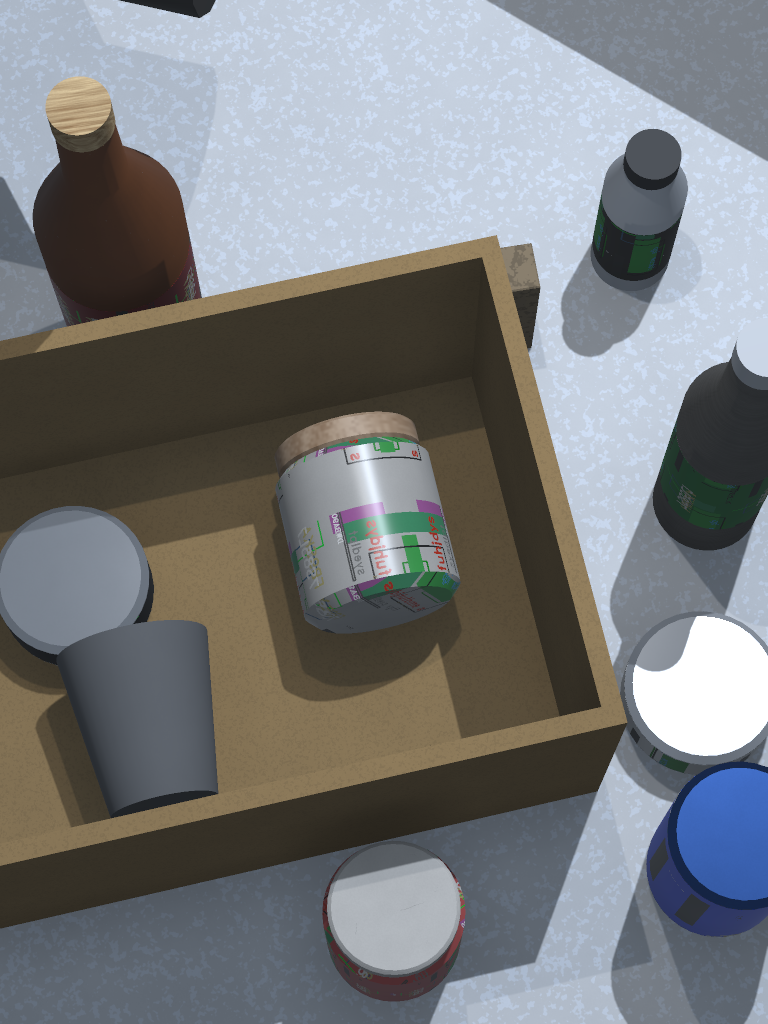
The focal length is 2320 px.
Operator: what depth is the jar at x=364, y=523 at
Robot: ~1.2 m
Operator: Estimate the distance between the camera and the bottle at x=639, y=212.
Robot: ~1.3 m
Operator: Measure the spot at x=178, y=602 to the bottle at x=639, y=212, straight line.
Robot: ~0.3 m
